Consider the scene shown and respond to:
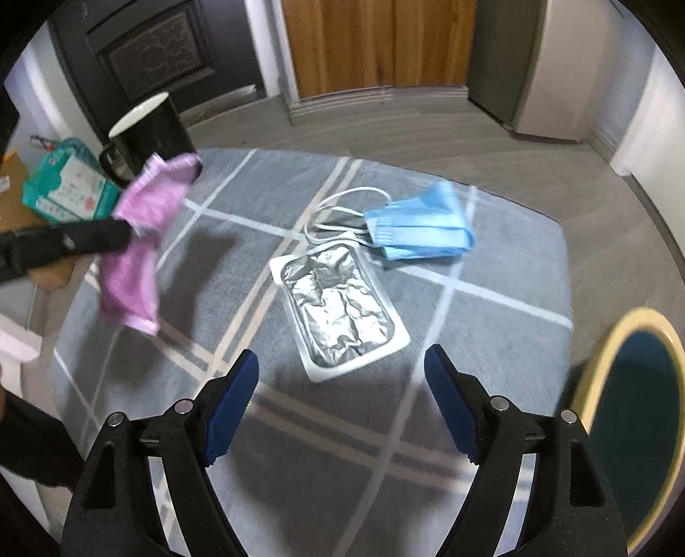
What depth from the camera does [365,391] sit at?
15.1 centimetres

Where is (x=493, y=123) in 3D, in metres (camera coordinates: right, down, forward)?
(0.519, -0.536, 0.690)

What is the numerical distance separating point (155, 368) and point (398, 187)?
10.25 inches

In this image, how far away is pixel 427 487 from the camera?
0.12m

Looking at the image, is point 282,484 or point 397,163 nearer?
point 282,484

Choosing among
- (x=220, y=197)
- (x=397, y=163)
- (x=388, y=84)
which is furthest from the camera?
(x=388, y=84)

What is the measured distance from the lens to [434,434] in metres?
0.13

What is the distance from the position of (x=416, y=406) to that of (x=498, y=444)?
0.10 metres

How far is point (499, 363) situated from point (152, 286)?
22.2 cm

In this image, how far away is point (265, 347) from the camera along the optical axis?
170 millimetres

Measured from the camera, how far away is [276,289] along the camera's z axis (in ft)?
0.62

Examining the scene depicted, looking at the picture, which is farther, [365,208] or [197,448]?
[365,208]

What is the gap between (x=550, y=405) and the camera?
0.408 feet

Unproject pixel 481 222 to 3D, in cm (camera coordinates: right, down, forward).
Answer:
(11.9, -4.8, 20.1)

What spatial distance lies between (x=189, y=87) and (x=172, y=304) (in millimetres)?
1204

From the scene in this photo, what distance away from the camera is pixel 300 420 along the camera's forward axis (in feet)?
0.47

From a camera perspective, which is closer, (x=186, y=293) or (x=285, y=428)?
(x=285, y=428)

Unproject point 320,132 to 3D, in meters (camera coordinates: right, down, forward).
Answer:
(-0.064, -0.421, 0.681)

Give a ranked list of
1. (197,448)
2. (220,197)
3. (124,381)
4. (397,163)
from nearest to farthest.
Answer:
(197,448) < (124,381) < (220,197) < (397,163)

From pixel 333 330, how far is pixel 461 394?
0.10 m

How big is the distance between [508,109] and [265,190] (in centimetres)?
86.4

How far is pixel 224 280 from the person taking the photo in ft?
0.65

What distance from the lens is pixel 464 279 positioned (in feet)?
0.59
